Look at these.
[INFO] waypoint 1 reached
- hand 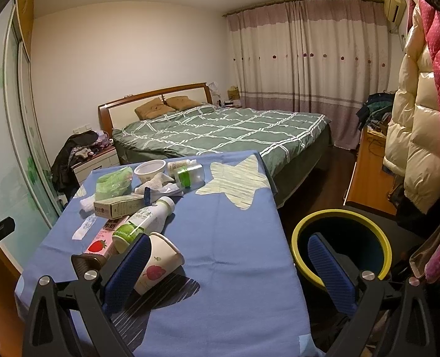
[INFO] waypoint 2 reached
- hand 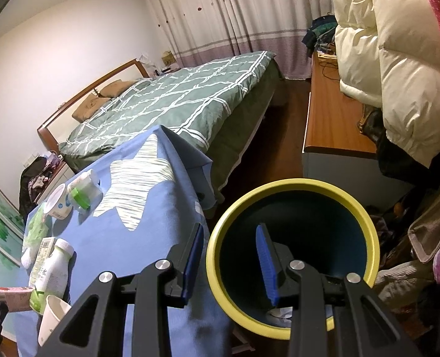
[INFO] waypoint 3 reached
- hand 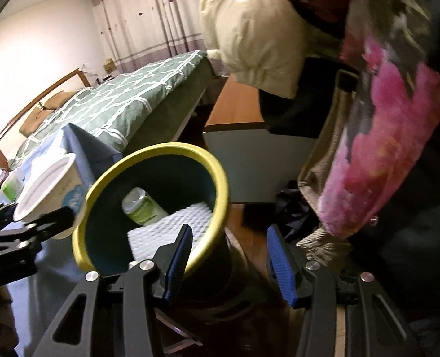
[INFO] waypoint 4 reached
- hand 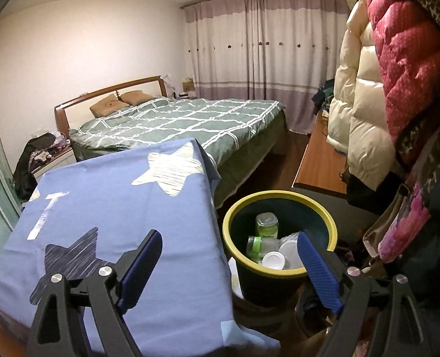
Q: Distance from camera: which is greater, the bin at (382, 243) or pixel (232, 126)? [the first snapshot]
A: Pixel (232, 126)
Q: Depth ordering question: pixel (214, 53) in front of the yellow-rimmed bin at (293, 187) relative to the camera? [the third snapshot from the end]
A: No
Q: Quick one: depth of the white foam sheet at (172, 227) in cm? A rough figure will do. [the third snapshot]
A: 29 centimetres
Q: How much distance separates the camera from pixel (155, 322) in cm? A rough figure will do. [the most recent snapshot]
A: 17 centimetres
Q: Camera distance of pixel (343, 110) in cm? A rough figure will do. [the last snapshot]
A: 37 centimetres
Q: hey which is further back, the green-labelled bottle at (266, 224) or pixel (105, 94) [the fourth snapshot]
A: Pixel (105, 94)
